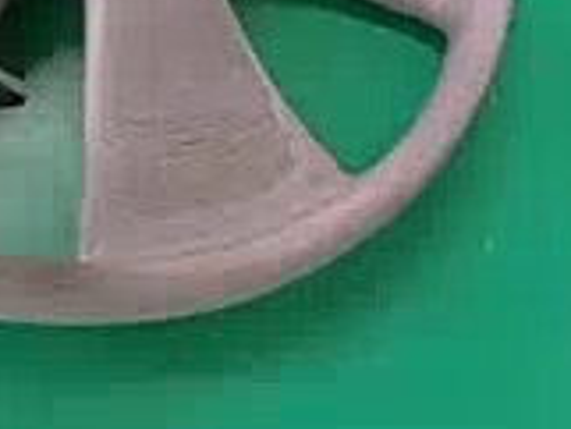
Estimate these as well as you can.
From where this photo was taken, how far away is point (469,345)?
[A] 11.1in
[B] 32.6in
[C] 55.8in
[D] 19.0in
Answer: [A]
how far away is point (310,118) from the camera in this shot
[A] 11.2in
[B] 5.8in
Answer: [A]
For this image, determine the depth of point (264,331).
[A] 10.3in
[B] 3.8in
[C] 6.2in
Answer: [A]
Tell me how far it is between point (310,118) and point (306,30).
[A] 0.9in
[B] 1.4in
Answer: [B]
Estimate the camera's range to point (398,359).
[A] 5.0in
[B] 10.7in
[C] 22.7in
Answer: [B]
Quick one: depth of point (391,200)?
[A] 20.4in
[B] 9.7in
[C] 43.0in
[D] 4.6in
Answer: [B]
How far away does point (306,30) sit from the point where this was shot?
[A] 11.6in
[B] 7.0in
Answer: [A]
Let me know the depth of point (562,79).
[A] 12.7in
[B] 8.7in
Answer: [A]
